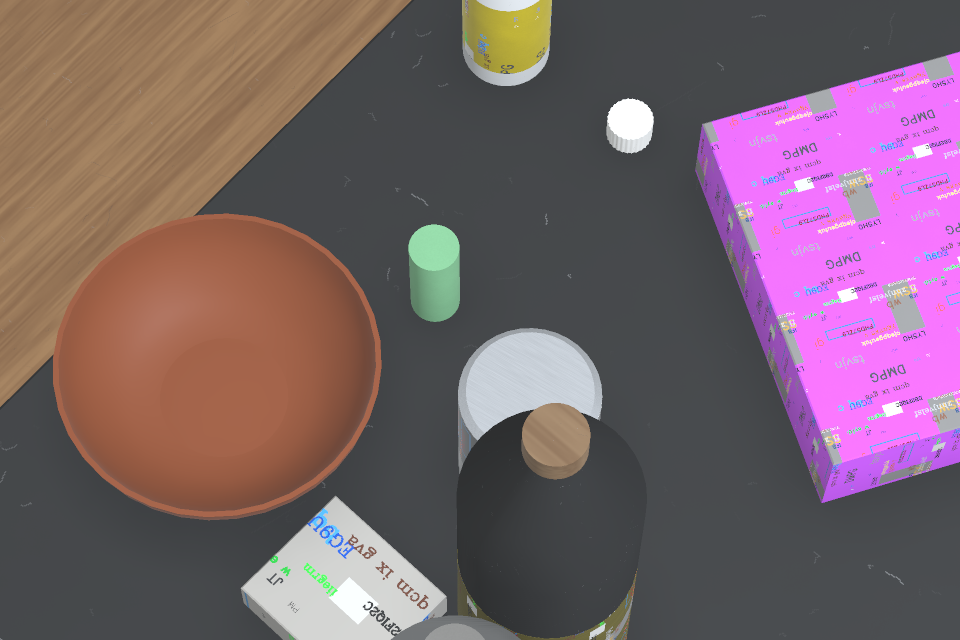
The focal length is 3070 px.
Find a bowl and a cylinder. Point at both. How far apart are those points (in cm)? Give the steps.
Bowl: at (217, 366), depth ≈ 168.8 cm
Cylinder: at (434, 272), depth ≈ 164.2 cm
Difference across the image ≈ 13.0 cm
Depth difference = 168.8 − 164.2 = 4.6 cm
Straight-line distance = √(difference across the image² + depth difference²) = √(13.0² + 4.6²) = 13.8 cm
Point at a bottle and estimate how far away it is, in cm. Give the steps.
Position in the image: (550, 527)
Opposite edges: (457, 521), (644, 521)
Size in pixels = 644 − 457 = 187 px
Real size ≈ 8.6 cm
Distance from the camera = focal length × real size ÷ size in pixels = 3070 × 8.6 ÷ 187 = 141.2 cm
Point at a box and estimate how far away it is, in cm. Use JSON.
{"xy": [340, 583], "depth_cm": 161.4}
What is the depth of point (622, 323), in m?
1.703
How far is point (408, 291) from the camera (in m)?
1.710
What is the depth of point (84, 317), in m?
1.661
